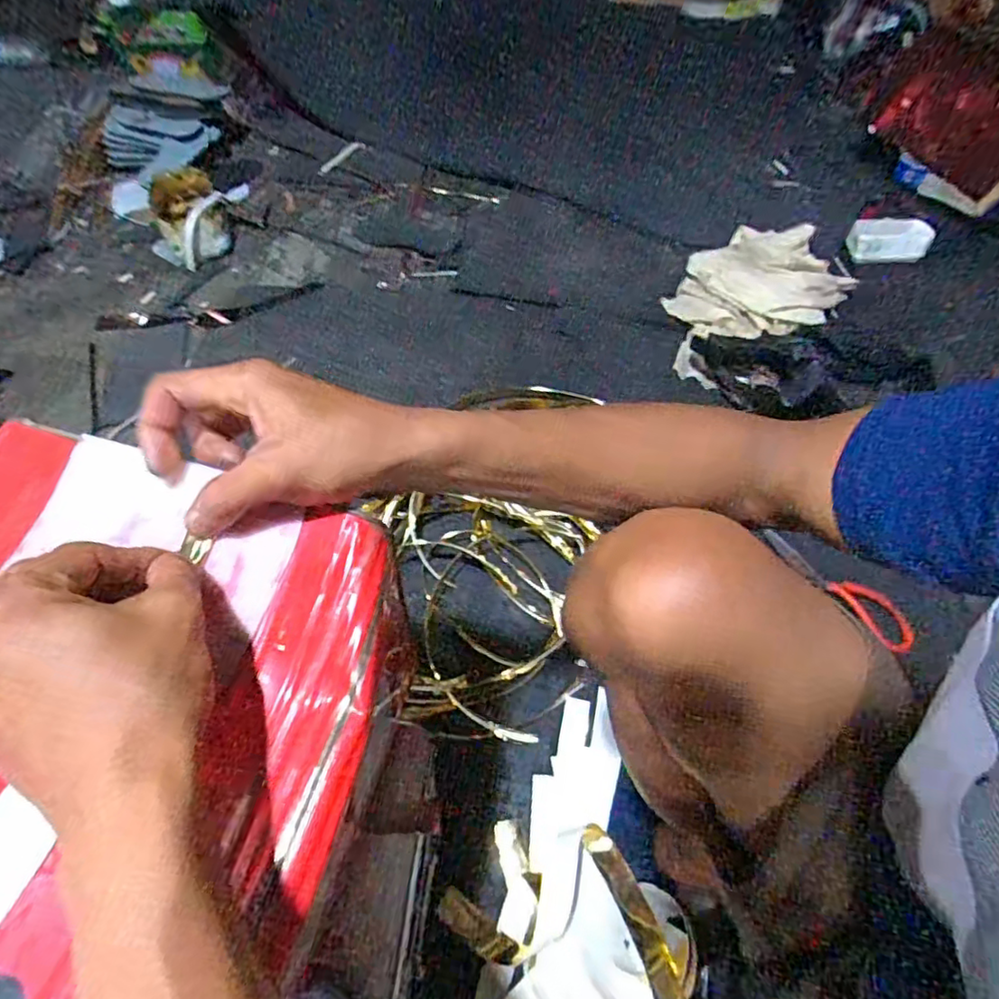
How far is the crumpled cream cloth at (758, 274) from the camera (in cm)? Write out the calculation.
Opposite edges: (663, 298), (851, 291)
Actual span: about 31.4 cm
Span in pixels = sqrt((851 - 663)^2 + (298 - 291)^2) = 188 px
Focal length: about 600 px
Depth = focal length * actual span / span in pixels = 600 * 31.4 / 188 = 100.2 cm
